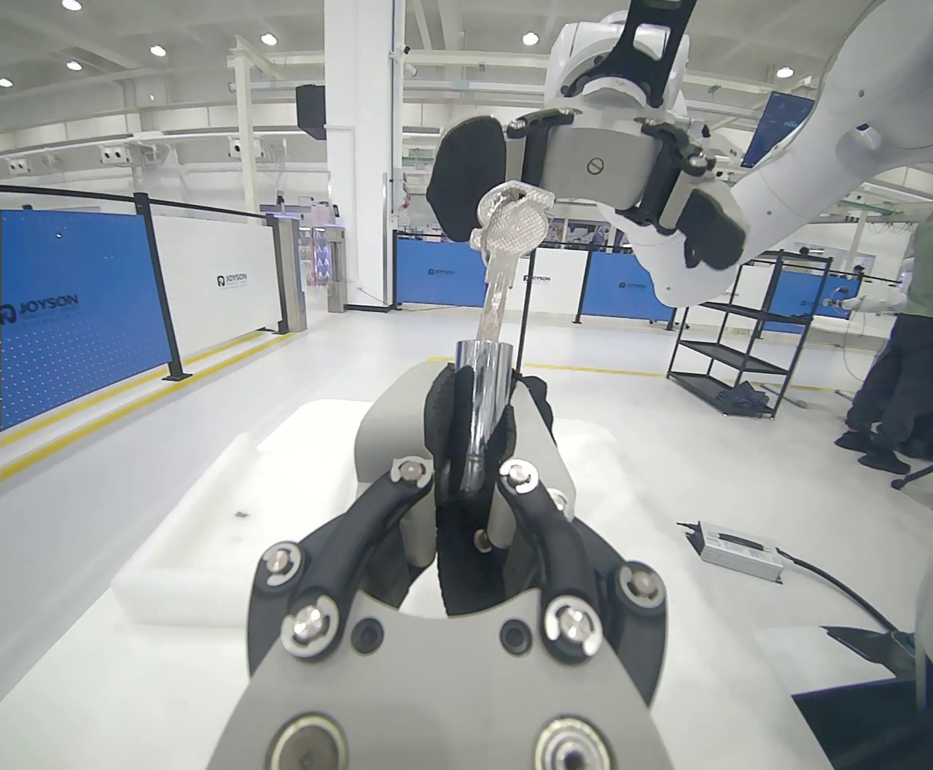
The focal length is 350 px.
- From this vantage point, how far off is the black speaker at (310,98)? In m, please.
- 4.219 metres.
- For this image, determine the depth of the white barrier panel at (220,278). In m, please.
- 2.778 metres.
